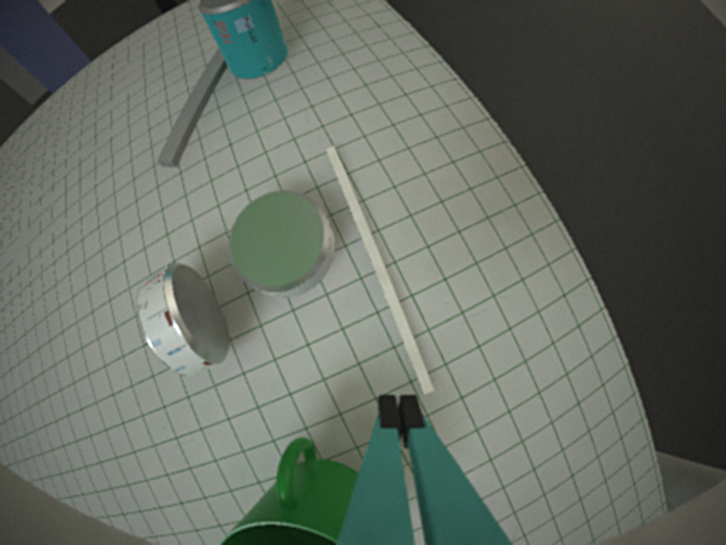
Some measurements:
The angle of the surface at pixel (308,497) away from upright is 1°.
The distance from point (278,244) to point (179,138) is 19 centimetres.
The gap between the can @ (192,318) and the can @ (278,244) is 3 centimetres.
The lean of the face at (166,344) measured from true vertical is 58°.
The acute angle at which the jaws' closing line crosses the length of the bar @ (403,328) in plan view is 68°.
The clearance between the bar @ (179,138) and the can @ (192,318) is 14 centimetres.
